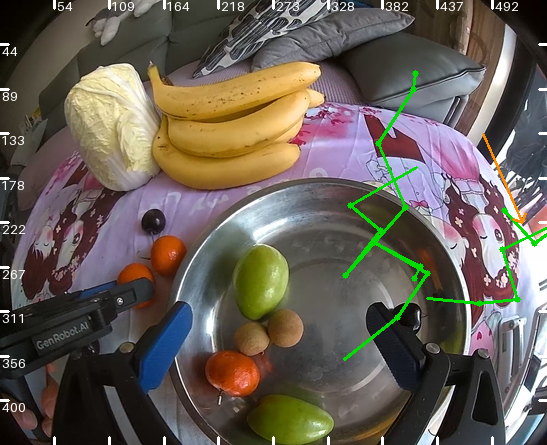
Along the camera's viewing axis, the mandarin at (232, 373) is 11.2 cm out.
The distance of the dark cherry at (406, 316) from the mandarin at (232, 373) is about 13.0 cm.
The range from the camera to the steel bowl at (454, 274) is 12.7 cm.
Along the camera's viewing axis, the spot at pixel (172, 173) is 20.4 cm out.
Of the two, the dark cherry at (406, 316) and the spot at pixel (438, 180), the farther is the spot at pixel (438, 180).
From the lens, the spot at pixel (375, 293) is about 15.9 cm away.
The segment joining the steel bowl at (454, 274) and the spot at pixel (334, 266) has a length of 10.9 cm.
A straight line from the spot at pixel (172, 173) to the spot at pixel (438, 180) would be 33.0 cm long.
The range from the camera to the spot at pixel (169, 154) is 19.5 cm.
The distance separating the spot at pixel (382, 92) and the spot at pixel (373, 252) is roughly 33.3 cm.
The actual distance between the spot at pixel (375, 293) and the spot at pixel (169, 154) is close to 24.6 cm.
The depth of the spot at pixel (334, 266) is 17.2 cm.
